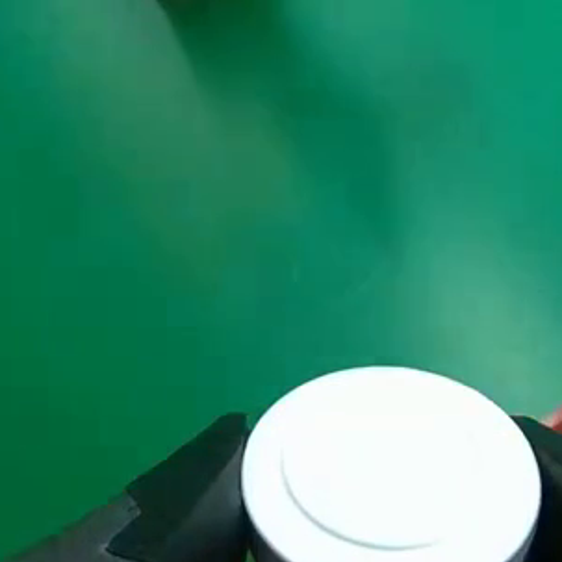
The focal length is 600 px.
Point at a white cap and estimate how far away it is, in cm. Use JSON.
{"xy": [392, 485], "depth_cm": 8.5}
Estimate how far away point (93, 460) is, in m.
0.23
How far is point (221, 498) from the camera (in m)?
0.08
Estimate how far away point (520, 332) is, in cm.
22.3
